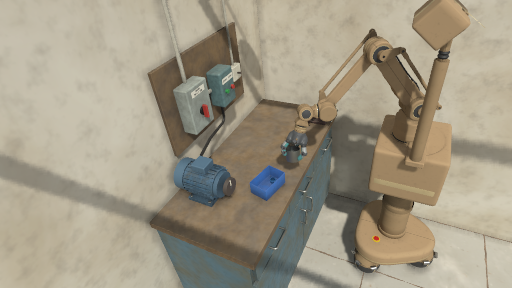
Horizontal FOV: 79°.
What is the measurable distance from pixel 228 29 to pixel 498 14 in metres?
1.314

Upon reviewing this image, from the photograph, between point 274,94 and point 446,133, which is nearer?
point 446,133

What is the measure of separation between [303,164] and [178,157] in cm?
66.8

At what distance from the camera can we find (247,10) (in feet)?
6.222

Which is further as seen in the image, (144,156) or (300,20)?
(300,20)

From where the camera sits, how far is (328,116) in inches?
56.99

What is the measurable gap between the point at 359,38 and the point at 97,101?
1.443 m

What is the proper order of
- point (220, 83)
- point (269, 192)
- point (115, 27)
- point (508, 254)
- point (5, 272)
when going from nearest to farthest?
point (5, 272), point (115, 27), point (269, 192), point (220, 83), point (508, 254)

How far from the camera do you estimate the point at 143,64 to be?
1.267 m

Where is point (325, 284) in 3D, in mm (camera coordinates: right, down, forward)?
(455, 920, 2032)

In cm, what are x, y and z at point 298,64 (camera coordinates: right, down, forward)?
(28.7, -53.6, 209.2)

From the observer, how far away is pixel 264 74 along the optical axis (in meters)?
2.264

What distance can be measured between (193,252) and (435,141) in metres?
1.303

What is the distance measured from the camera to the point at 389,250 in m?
1.895

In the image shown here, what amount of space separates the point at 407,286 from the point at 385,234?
36.0 cm

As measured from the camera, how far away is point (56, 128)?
1.004m

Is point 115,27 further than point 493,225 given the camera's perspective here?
No

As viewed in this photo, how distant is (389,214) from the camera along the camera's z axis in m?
1.863

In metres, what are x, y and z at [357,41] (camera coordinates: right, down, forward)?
(0.598, -0.604, 1.829)

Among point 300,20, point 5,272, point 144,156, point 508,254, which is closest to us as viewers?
point 5,272

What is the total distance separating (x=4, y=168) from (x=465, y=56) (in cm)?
203.1

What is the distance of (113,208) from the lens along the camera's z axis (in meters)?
1.280

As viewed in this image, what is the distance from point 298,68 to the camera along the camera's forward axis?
2109 mm
